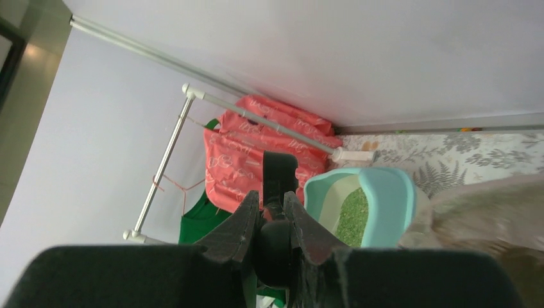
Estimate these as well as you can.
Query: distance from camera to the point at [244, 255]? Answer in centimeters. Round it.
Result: 7 centimeters.
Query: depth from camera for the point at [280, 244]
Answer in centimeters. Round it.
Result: 10 centimeters.
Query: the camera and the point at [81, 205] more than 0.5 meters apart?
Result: Yes.
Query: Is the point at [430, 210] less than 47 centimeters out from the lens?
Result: Yes.
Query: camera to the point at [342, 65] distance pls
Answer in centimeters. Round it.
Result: 55 centimeters.
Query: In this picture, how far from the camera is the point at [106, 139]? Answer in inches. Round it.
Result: 36 inches.
